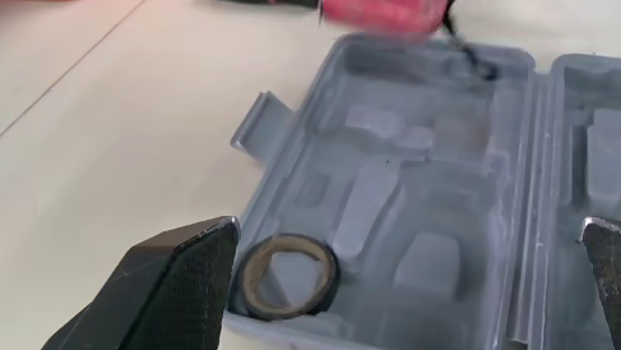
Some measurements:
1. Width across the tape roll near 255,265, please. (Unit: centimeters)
4.2 cm
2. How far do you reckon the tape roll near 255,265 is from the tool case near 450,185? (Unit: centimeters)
10.1 cm
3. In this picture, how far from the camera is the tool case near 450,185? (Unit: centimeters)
24.8 cm
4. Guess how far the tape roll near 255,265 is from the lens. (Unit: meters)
0.219 m
